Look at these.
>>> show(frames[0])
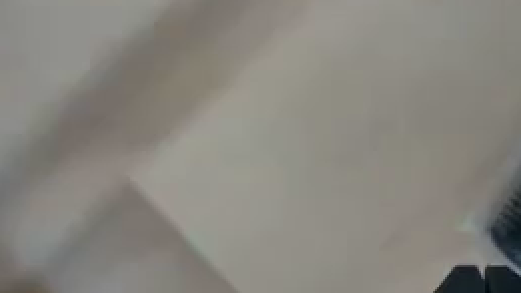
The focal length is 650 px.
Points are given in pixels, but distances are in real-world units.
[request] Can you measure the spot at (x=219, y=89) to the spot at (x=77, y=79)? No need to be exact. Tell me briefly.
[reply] Roughly 32mm.
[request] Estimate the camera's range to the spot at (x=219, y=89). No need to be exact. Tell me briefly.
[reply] Looks like 141mm.
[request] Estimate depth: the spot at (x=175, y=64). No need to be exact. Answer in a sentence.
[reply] That's 143mm.
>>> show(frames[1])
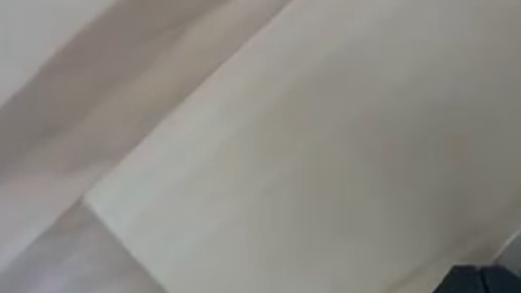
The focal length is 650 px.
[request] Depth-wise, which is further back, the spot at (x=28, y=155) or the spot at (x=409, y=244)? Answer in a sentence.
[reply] The spot at (x=28, y=155) is further away.
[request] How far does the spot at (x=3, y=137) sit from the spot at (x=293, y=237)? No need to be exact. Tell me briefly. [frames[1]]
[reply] Estimated: 51mm.
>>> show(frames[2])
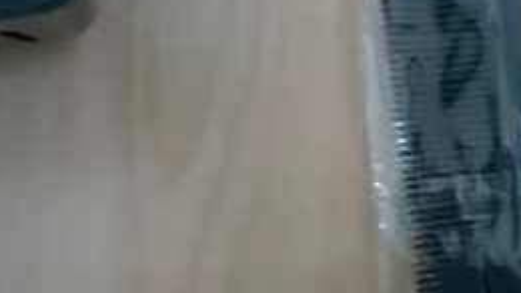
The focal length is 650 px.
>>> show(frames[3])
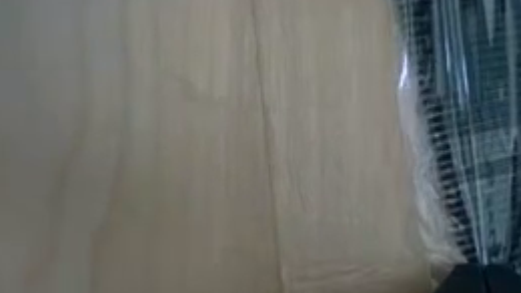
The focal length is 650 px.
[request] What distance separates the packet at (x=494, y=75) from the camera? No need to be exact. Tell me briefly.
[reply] 88mm, roughly.
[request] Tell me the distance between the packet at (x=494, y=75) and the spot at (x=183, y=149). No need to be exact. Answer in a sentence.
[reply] They're about 43mm apart.
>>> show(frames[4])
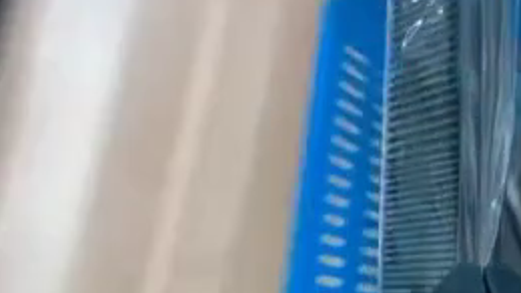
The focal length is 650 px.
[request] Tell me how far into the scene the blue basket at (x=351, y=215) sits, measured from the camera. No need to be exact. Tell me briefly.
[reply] About 234mm from the camera.
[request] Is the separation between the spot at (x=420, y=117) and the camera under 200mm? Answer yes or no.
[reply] yes
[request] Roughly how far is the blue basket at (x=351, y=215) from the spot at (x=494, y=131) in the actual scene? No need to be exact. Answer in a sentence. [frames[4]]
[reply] It comes to 126mm.
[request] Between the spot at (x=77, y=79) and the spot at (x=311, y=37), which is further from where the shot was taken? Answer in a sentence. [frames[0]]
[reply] The spot at (x=77, y=79) is further.
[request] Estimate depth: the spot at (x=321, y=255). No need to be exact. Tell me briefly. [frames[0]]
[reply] Looks like 142mm.
